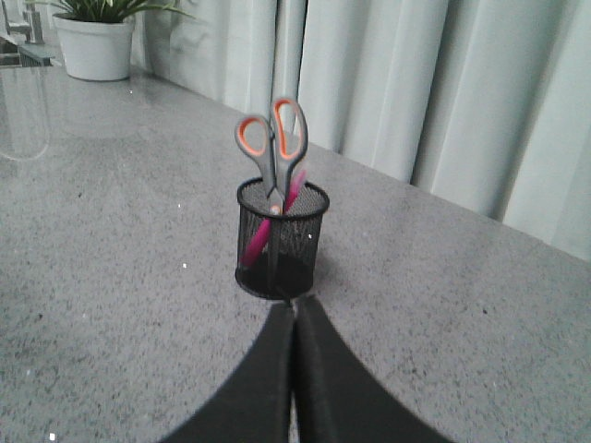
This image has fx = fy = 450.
Which one is less deep in the scene, the spot at x=274, y=23 or the spot at x=103, y=350?
=> the spot at x=103, y=350
Which is closer to the camera if you compare the spot at x=8, y=368 and the spot at x=199, y=258?
=> the spot at x=8, y=368
Find the real distance, not the image one, between the spot at x=103, y=350 and the spot at x=568, y=291.
=> 0.488 m
From this vantage point, how far off is the spot at x=389, y=344?
=> 0.403 m
Using depth, how far is the spot at x=199, y=258 from the spot at x=567, y=89?
=> 0.490 m
What is the depth value of the spot at x=567, y=89?
=> 0.565 m
What's the distance from my viewpoint to the spot at x=568, y=291?
=> 0.519 m
